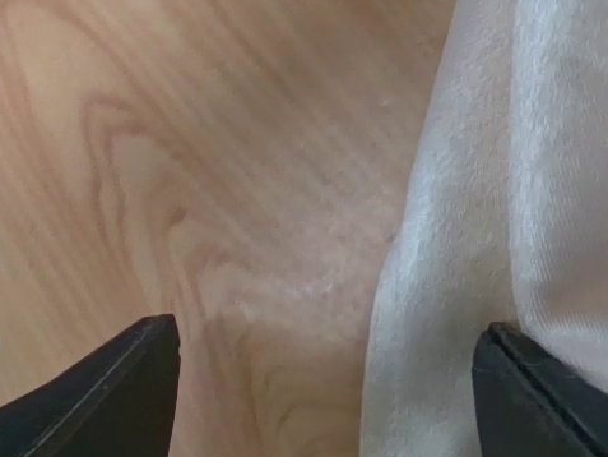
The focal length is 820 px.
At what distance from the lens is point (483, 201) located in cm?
15.1

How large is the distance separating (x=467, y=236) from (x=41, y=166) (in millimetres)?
91

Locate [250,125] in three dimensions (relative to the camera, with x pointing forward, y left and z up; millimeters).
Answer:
(167, 11, 21)

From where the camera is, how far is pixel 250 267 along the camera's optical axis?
165 millimetres

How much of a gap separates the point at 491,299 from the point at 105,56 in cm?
9.4

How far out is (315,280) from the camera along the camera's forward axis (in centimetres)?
16.1

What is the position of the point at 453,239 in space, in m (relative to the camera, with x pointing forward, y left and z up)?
(0.152, -0.028, -0.002)

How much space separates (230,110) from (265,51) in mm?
14

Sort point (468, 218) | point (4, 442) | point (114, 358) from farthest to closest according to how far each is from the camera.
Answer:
1. point (468, 218)
2. point (114, 358)
3. point (4, 442)

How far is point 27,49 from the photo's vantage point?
180 millimetres

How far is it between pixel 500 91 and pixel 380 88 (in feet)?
0.077

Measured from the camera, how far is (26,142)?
17.8cm

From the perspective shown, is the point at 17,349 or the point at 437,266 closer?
the point at 437,266

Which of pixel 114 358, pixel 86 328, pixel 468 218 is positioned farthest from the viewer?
pixel 86 328

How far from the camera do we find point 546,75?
0.146 m

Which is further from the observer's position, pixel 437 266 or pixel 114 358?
pixel 437 266

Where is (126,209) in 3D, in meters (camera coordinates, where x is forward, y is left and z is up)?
(0.172, 0.037, 0.004)

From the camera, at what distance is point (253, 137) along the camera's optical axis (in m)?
0.166

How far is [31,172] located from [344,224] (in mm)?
69

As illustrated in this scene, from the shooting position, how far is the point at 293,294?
0.162 metres

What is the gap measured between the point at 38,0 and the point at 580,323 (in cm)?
13.0

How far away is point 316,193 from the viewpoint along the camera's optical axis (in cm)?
16.3

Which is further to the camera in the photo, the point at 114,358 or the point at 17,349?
the point at 17,349
